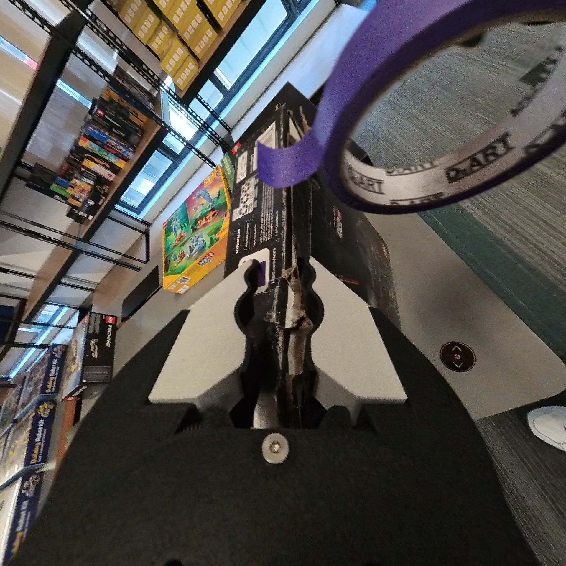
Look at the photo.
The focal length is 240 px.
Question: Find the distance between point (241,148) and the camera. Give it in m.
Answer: Approximately 0.21 meters.

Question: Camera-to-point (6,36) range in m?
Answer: Approximately 1.45 meters.

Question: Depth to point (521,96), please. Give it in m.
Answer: Approximately 0.95 meters.

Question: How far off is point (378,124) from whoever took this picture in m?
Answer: Approximately 1.32 meters.

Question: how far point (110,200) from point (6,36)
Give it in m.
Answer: Approximately 1.04 meters.

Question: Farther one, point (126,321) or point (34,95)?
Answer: Point (34,95).

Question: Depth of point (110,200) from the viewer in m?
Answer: Approximately 1.74 meters.

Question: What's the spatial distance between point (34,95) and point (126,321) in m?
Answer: Approximately 1.36 meters.

